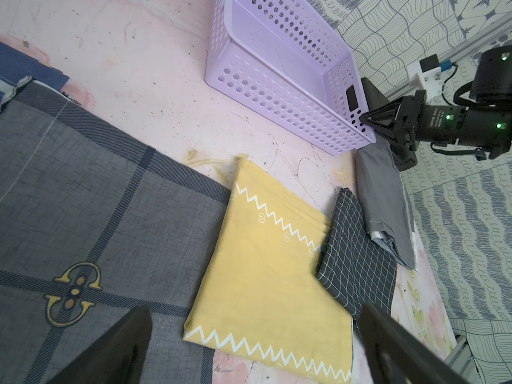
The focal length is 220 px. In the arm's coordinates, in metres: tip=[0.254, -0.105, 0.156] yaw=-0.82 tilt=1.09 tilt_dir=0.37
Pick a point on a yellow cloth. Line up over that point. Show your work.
Yellow cloth: pixel (267, 315)
Where the gripper would land: (166, 320)
Gap right in the picture ~ 0.106 m
Gap up in the picture ~ 0.004 m
Picture right, in the arm's axes = (cos(yaw), sin(yaw)) = (cos(-0.82), sin(-0.82)) = (0.682, -0.731)
Picture up, in the arm's axes = (-sin(yaw), cos(yaw)) = (0.731, 0.682)
Move = gap right * picture right + gap up * picture up = 0.106 * (0.682, -0.731) + 0.004 * (0.731, 0.682) = (0.075, -0.075) m
New position = tip + move = (0.254, -0.105) + (0.075, -0.075) = (0.329, -0.180) m
Length of the move = sqrt(0.075**2 + (-0.075)**2) = 0.106 m
Already lined up (within 0.02 m)? 0.106 >= 0.02, so no
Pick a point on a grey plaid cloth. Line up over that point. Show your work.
Grey plaid cloth: pixel (357, 266)
Where the gripper would land: (166, 320)
Gap right in the picture ~ 0.314 m
Gap up in the picture ~ 0.077 m
Picture right, in the arm's axes = (cos(yaw), sin(yaw)) = (cos(-0.82), sin(-0.82)) = (0.682, -0.731)
Picture up, in the arm's axes = (-sin(yaw), cos(yaw)) = (0.731, 0.682)
Move = gap right * picture right + gap up * picture up = 0.314 * (0.682, -0.731) + 0.077 * (0.731, 0.682) = (0.270, -0.177) m
New position = tip + move = (0.254, -0.105) + (0.270, -0.177) = (0.524, -0.282) m
Length of the move = sqrt(0.270**2 + (-0.177)**2) = 0.323 m
Already lined up (within 0.02 m)? 0.323 >= 0.02, so no
